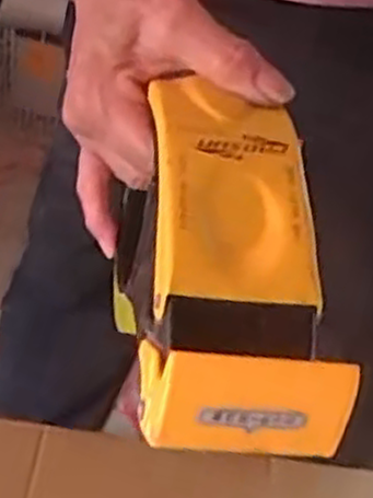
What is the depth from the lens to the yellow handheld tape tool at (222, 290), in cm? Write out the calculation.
Opposite edges: (171, 77), (263, 454)
Actual span parallel to the image plane: about 14.7 cm
Apparent span = sqrt((263 - 171)^2 + (454 - 77)^2) = 388 px
Focal length: about 830 px
Distance from the camera = focal length * actual span / apparent span = 830 * 14.7 / 388 = 31.4 cm
